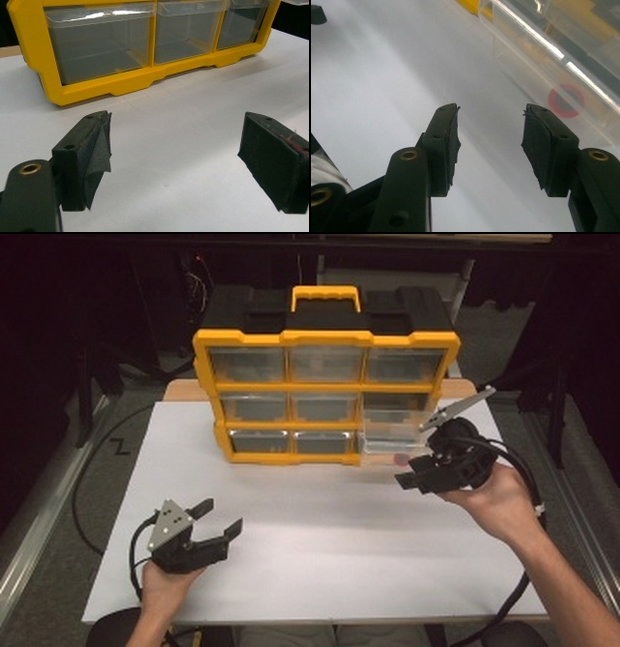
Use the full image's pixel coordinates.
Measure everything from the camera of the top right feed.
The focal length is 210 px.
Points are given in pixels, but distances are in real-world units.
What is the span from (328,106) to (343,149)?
0.071m

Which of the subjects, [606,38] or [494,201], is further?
[494,201]

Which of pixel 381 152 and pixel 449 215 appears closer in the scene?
pixel 449 215

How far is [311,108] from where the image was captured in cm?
32.1

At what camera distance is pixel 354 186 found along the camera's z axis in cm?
28.5

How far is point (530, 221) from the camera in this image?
0.833 feet

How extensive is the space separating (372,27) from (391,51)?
6.1 centimetres

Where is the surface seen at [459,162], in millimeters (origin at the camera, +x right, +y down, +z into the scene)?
(-8, 63, 282)

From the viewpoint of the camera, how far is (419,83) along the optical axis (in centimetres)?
31.9

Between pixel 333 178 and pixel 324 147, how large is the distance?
117mm

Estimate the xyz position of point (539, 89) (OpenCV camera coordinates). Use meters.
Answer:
(0.108, -0.039, 0.300)

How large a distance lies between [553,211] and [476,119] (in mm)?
154

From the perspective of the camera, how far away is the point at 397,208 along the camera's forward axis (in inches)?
2.05

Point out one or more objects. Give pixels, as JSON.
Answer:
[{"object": "pulled-out drawer", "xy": [579, 72]}]

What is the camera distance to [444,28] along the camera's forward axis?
0.342 m

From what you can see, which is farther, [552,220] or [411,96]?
[411,96]

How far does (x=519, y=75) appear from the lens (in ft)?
1.013

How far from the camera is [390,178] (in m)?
0.062
